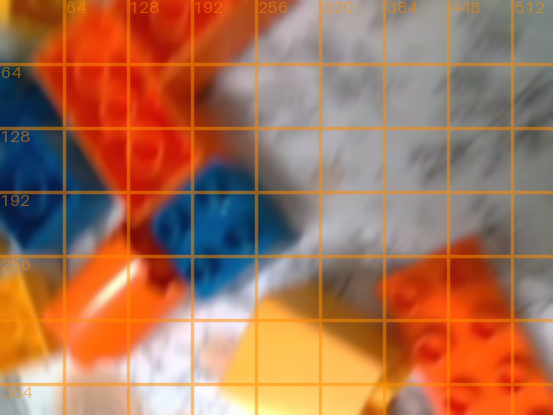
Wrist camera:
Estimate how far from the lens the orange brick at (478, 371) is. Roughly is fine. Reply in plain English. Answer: It's about 0.15 metres away.
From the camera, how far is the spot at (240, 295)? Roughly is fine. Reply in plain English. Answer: Estimated at 0.20 metres.
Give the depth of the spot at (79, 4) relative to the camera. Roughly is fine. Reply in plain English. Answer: Somewhere near 0.22 metres.
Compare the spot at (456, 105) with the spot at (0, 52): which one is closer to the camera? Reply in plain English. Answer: The spot at (456, 105) sits closer.
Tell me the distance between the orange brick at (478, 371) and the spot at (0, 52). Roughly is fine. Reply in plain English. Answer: About 0.21 metres, straight-line.
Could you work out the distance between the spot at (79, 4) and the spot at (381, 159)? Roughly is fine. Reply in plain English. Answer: It's about 0.12 metres.
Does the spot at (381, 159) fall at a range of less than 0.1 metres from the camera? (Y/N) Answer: N
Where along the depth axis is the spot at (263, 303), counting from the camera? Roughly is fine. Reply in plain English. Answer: Approximately 0.16 metres.
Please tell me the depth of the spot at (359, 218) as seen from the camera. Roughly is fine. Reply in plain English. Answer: I'd estimate 0.18 metres.
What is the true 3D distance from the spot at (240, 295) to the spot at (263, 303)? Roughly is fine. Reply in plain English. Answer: approx 0.04 metres
